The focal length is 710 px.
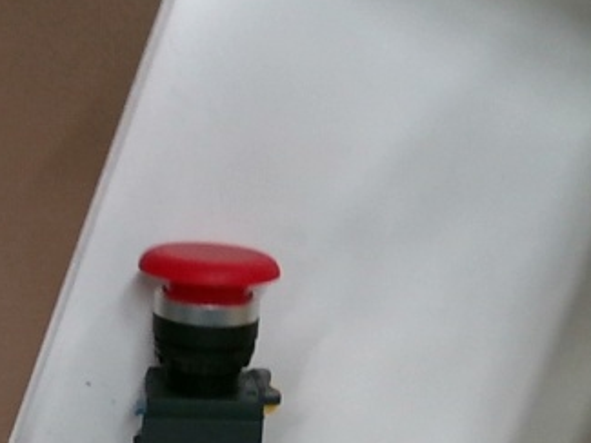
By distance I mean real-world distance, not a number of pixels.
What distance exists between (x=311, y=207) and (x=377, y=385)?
62 millimetres

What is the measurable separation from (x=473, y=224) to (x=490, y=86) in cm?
4.3

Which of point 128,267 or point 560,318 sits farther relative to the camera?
point 560,318

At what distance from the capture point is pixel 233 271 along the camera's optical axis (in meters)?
0.18

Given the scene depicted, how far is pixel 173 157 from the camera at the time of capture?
0.20 meters

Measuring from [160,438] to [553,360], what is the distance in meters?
0.13

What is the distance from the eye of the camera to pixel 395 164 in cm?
22.0

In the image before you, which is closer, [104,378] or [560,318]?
[104,378]

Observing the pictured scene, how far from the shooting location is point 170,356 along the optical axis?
18.3 cm

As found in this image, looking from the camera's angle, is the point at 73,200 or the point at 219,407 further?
the point at 73,200

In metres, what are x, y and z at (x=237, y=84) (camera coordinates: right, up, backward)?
(-0.017, 0.040, -0.206)

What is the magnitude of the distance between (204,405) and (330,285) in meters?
0.06

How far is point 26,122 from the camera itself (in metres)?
0.34

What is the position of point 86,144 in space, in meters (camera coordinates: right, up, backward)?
(-0.105, 0.039, -0.344)

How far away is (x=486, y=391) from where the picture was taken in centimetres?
23.5

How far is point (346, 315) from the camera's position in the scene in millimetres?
222

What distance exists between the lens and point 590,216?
23.5 cm

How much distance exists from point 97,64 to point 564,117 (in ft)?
0.71

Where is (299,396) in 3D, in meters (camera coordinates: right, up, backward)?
(0.001, -0.055, -0.222)

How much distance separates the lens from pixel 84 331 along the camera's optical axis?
0.20 metres

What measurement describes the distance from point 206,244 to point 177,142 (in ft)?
0.10

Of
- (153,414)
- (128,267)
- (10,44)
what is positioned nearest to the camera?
(153,414)

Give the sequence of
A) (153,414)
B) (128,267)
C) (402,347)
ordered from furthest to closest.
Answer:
1. (402,347)
2. (128,267)
3. (153,414)
